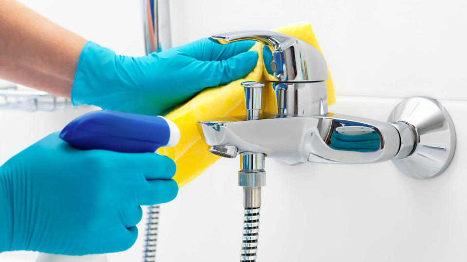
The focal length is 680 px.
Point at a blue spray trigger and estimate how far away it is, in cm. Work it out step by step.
Position in the image: (120, 132)
Edge pixels: (62, 130), (179, 133)
Span in the image = √((179 - 62)² + (133 - 130)²) = 117 px
Real span ≈ 9.5 cm
Depth = focal length · real span / span in the image = 680 · 9.5 / 117 = 55.2 cm
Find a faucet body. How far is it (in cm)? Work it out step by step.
Position in the image: (322, 126)
Edge pixels: (198, 122), (453, 149)
Span in the image = √((453 - 198)² + (149 - 122)²) = 256 px
Real span ≈ 22.5 cm
Depth = focal length · real span / span in the image = 680 · 22.5 / 256 = 59.8 cm
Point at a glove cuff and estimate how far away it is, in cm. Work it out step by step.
Position in the image: (97, 75)
Edge pixels: (88, 104), (106, 48)
Span in the image = √((106 - 88)² + (104 - 48)²) = 59 px
Real span ≈ 6.1 cm
Depth = focal length · real span / span in the image = 680 · 6.1 / 59 = 70.3 cm
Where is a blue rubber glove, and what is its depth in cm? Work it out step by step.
Position in the image: (157, 74)
Edge pixels: (73, 88), (257, 60)
Span in the image = √((257 - 73)² + (88 - 60)²) = 186 px
Real span ≈ 19.3 cm
Depth = focal length · real span / span in the image = 680 · 19.3 / 186 = 70.6 cm
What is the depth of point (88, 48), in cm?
70.7
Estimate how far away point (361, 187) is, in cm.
71.6
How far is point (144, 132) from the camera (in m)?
0.558
